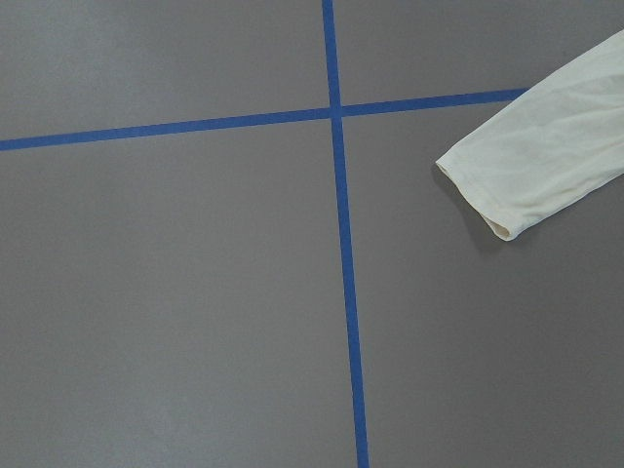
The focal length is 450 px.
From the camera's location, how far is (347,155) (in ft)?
1.36

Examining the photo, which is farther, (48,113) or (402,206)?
(48,113)

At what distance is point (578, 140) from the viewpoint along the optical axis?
1.295ft

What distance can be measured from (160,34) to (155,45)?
0.037 ft

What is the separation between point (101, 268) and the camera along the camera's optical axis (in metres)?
0.43

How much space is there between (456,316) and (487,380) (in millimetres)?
62

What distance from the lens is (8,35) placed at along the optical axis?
17.49 inches

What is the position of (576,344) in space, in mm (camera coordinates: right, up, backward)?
(229, -93, -391)

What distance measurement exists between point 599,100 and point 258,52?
30.6cm

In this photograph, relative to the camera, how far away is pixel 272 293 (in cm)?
41.5

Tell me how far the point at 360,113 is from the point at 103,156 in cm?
24.6

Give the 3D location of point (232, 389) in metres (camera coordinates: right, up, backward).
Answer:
(-0.073, -0.140, -0.414)

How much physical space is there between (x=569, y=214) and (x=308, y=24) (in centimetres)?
29.1

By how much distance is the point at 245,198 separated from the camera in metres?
0.42

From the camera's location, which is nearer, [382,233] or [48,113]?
[382,233]

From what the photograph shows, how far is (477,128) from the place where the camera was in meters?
0.41

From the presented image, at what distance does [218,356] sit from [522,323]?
0.27 m

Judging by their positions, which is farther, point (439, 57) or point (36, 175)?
point (36, 175)

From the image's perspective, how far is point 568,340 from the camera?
0.39m

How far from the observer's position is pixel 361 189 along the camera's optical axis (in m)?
0.41

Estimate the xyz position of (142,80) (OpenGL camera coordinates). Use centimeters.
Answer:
(-16.1, 14.9, -43.1)
